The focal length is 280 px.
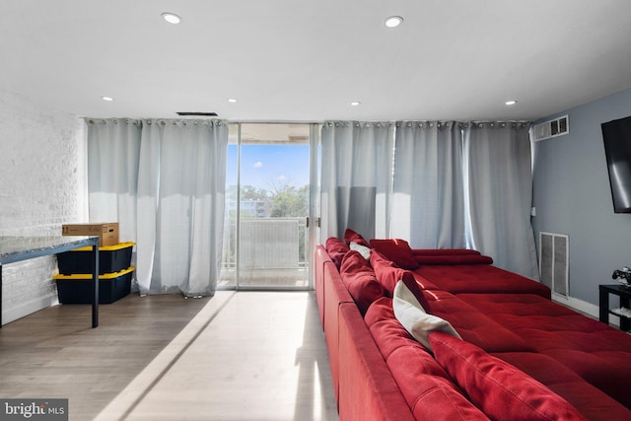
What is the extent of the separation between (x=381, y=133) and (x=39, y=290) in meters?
4.64

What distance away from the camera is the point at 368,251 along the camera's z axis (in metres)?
2.60

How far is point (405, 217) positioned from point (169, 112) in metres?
3.43

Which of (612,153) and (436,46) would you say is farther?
(612,153)

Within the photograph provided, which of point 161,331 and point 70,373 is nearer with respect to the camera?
point 70,373

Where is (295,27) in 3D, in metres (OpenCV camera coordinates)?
(-0.13, -1.20, 1.83)

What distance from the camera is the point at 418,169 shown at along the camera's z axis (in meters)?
3.98

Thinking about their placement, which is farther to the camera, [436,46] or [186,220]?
[186,220]

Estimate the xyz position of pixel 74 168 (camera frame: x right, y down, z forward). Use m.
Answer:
(-3.18, -0.56, 3.71)

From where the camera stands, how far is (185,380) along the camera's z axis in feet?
6.63

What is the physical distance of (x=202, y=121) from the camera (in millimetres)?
3877

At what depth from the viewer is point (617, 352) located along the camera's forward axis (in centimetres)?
149

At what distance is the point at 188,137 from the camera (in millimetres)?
3875

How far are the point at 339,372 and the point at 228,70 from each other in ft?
8.01

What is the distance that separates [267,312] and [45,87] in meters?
3.22

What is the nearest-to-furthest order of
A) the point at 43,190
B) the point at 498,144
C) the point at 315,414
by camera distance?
the point at 315,414 < the point at 43,190 < the point at 498,144

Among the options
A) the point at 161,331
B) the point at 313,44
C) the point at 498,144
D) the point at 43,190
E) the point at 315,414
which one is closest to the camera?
the point at 315,414

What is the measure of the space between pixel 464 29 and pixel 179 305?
3.89m

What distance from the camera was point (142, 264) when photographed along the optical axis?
3812mm

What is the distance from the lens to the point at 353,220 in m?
3.96

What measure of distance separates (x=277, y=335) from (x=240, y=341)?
0.34 metres

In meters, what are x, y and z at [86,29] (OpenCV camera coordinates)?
(-1.52, -1.20, 1.86)

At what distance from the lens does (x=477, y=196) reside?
3939mm
